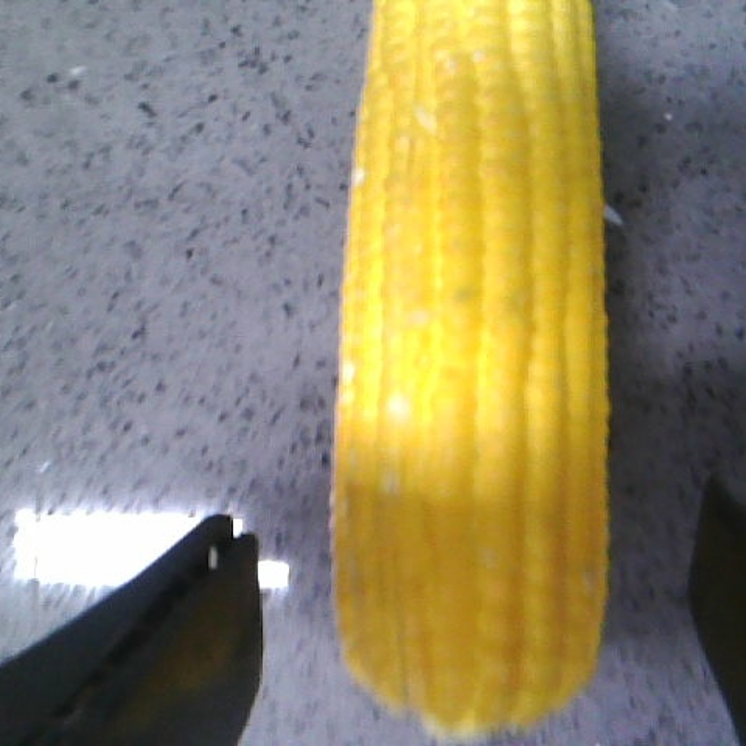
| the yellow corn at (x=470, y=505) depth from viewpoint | 5 in. |
